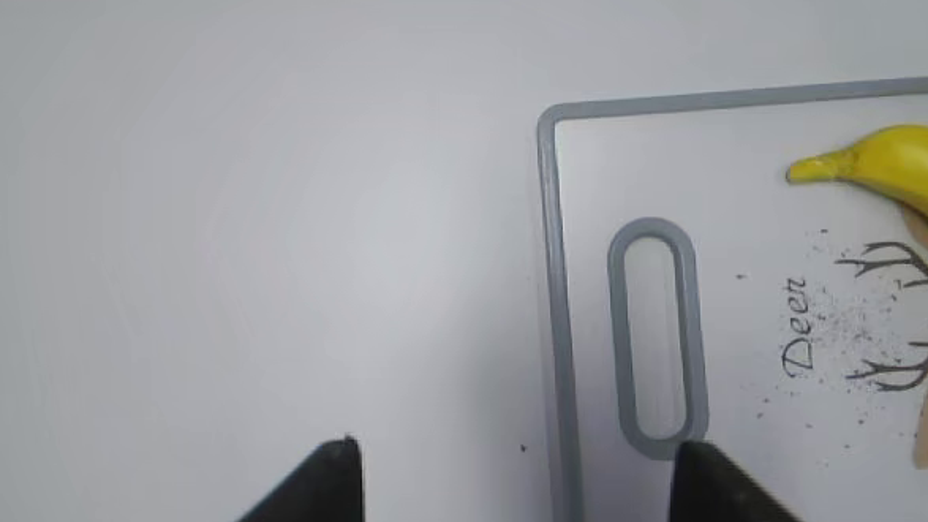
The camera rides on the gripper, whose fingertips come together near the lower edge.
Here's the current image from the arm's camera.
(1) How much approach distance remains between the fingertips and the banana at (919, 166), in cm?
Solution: 22.9 cm.
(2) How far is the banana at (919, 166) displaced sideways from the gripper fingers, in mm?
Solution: Right by 172 mm.
